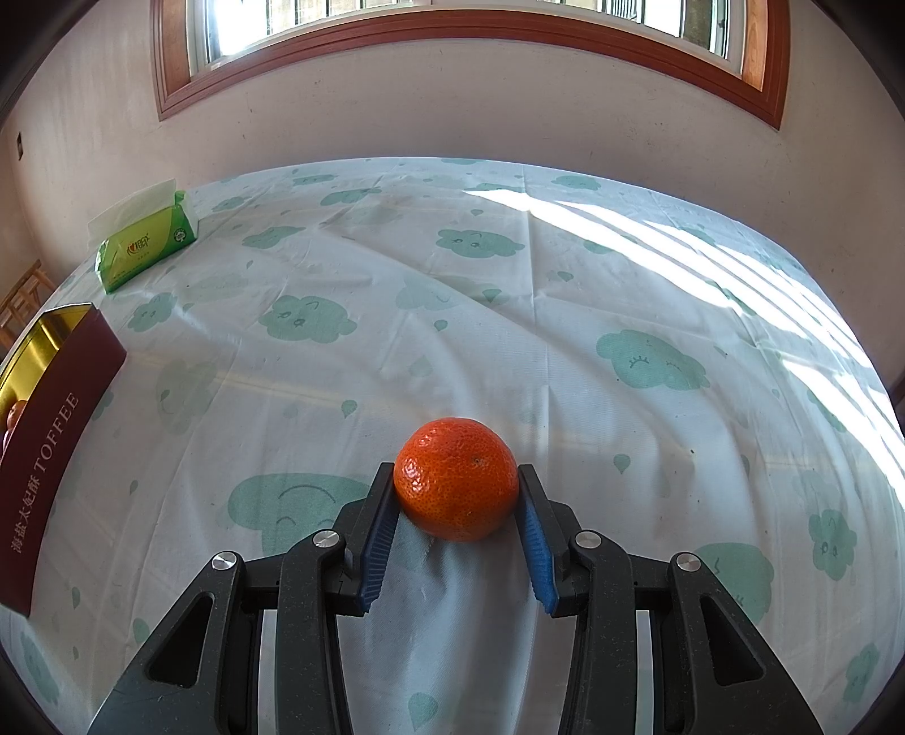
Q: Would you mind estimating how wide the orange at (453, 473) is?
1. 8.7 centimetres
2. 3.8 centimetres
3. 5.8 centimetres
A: 2.
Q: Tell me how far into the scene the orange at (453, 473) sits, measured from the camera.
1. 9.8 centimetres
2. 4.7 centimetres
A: 1.
